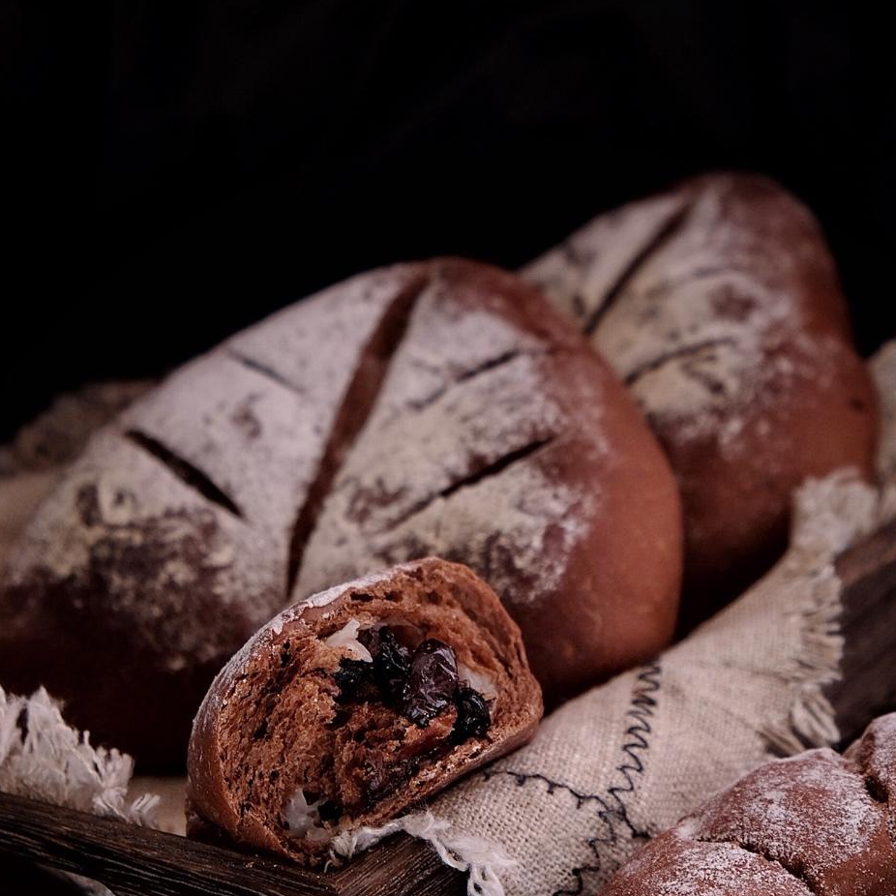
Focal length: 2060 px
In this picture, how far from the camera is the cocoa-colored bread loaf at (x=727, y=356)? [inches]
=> Somewhere near 21.0 in.
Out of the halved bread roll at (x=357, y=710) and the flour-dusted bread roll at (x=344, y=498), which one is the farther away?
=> I think the flour-dusted bread roll.
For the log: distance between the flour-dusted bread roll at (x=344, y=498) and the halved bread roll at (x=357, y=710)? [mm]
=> Best guess: 107 mm.
